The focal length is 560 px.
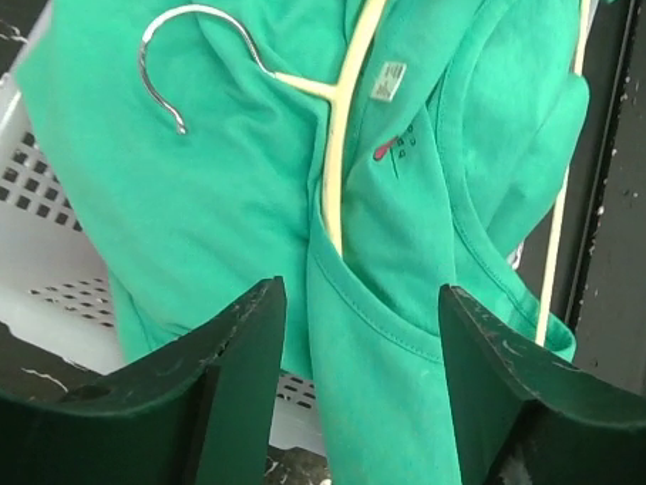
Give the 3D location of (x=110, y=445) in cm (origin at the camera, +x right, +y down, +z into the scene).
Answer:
(-1.8, 1.7, 4.9)

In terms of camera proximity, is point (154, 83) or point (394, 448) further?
point (154, 83)

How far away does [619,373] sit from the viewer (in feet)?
1.084

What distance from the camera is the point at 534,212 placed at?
235 mm

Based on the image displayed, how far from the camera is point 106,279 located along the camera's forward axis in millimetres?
344

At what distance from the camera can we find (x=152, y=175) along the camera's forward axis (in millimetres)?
224

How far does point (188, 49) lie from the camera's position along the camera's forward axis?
0.783 ft

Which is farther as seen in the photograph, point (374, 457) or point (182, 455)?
point (374, 457)

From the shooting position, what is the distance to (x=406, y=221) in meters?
0.211

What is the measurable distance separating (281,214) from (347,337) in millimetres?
57

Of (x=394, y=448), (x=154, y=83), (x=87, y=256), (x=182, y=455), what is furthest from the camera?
(x=87, y=256)

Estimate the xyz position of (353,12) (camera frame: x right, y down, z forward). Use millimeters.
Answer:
(13, -99, 234)

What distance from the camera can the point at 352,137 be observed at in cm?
23.1

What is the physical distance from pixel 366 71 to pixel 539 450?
0.192 metres

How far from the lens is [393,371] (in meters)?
0.218

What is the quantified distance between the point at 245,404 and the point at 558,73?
18.9cm

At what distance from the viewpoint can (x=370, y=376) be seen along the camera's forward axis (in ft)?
0.720

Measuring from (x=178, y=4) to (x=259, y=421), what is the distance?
194mm

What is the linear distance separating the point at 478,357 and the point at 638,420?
4.1 centimetres

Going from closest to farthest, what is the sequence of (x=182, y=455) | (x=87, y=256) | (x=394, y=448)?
(x=182, y=455), (x=394, y=448), (x=87, y=256)

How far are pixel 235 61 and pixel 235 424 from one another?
171mm

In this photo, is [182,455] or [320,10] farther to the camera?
[320,10]

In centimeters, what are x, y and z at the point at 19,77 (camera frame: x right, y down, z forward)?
(-14.9, -8.2, 28.3)
